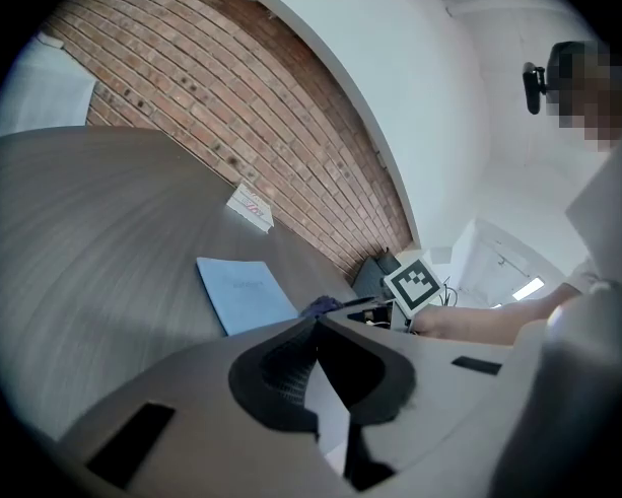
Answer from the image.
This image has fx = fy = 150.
depth of the surface at (x=227, y=174) = 571 mm.
depth of the surface at (x=311, y=225) = 869 mm.
depth of the surface at (x=190, y=129) = 410 mm.
depth of the surface at (x=215, y=124) = 441 mm.
depth of the surface at (x=346, y=211) = 907 mm.
